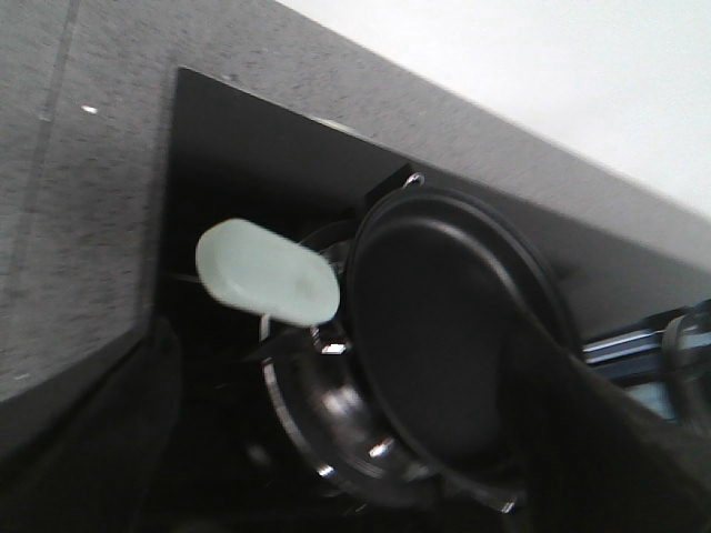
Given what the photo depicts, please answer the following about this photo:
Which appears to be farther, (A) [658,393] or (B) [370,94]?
(A) [658,393]

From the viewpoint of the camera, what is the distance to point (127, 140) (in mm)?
318

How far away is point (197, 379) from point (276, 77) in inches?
8.97

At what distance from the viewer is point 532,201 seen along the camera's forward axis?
1.786 ft

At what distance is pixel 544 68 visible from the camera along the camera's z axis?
20.36 inches

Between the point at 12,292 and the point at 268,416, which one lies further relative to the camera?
the point at 268,416

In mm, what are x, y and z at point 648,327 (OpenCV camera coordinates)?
(298, 87, 560)

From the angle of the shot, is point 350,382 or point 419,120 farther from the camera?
point 419,120

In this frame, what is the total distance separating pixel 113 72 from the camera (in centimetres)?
33.0

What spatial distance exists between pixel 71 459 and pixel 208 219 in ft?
0.863

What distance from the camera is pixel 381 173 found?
42.1 cm

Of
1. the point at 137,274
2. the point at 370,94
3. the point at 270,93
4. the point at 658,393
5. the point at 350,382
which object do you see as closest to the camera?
the point at 350,382

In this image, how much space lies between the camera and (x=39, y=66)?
0.304m

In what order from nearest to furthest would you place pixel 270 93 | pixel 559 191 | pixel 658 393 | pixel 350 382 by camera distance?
pixel 350 382 < pixel 270 93 < pixel 658 393 < pixel 559 191

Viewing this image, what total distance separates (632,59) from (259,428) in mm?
463

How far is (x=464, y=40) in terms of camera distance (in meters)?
0.481

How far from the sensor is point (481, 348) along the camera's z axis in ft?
1.034

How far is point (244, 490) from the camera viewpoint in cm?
27.6

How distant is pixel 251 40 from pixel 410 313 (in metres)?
0.242

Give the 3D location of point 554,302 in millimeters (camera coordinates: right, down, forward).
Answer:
(123, 38, 339)

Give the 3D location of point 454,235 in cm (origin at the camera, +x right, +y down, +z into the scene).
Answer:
(6.1, -0.4, 33.9)

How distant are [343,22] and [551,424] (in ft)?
1.399
